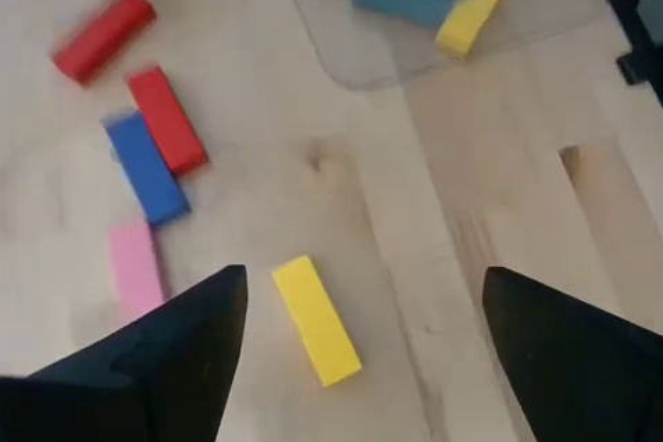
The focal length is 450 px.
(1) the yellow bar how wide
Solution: 2.5 centimetres
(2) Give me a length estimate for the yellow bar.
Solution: 7.3 centimetres
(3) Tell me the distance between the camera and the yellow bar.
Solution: 25.8 centimetres
